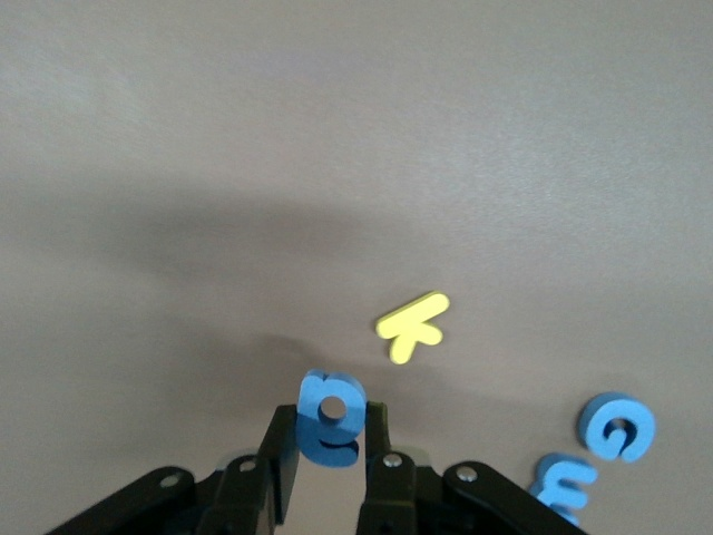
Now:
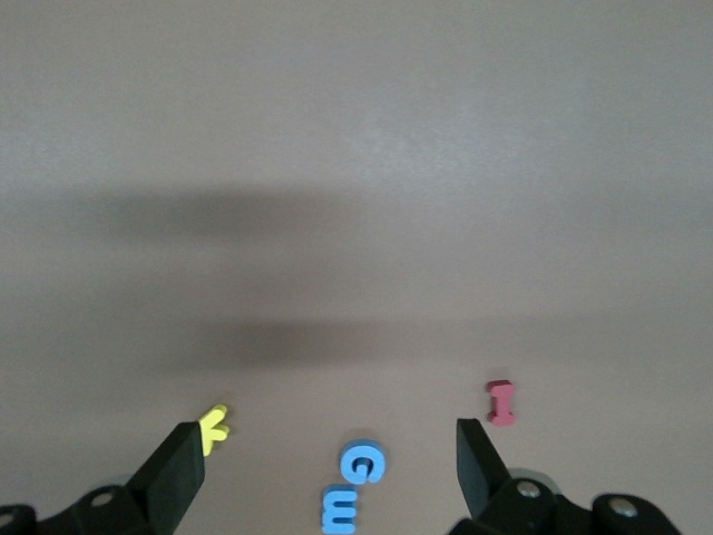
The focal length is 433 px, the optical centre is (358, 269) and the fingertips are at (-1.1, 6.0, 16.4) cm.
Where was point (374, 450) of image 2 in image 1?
[642, 411]
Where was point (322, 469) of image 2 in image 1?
[550, 427]
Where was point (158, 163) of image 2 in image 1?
out of view
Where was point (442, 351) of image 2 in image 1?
out of view
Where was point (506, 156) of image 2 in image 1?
out of view
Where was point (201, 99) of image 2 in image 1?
out of view
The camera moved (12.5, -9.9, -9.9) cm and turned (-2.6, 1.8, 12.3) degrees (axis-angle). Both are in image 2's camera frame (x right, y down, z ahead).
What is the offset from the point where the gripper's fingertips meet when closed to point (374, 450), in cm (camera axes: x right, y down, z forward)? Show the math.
Same point in image 1: (642, 411)
Lens distortion: small
Corrected for the turn = (642, 411) rotated by (2.6, -1.8, -12.3) degrees = (641, 327)
Parallax in x = 641 - 374 = 267 px
Pixels from centre = 641 - 358 = 283 px
Depth = (focal length * move right - pixels from centre * move ahead) / parallax = (433 * 12.5 - 283 * (-9.9)) / 267 = (5412.5 - (-2801.7)) / 267 = 8214.2 / 267 = 30.8 cm
Right of the camera: about 1.1 cm
Down from the camera: about 13.0 cm
Offset = (right, down, depth) - fingertips = (1.1, 13.0, 30.8) - (-1.1, 6.0, 16.4) = (2.2, 7.0, 14.4) cm
Between the fingers? no
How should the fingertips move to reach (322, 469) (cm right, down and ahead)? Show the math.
Same point in image 1: (550, 427)
Lens distortion: small
Corrected for the turn = (550, 427) rotated by (2.6, -1.8, -12.3) degrees = (558, 362)
Parallax in x = 558 - 322 = 236 px
Pixels from centre = 558 - 358 = 200 px
Depth = (focal length * move right - pixels from centre * move ahead) / parallax = (433 * 12.5 - 200 * (-9.9)) / 236 = (5412.5 - (-1980)) / 236 = 7392.5 / 236 = 31.3 cm
Right of the camera: about -2.7 cm
Down from the camera: about 14.6 cm
Offset = (right, down, depth) - fingertips = (-2.7, 14.6, 31.3) - (-1.1, 6.0, 16.4) = (-1.6, 8.6, 14.9) cm
Between the fingers? no
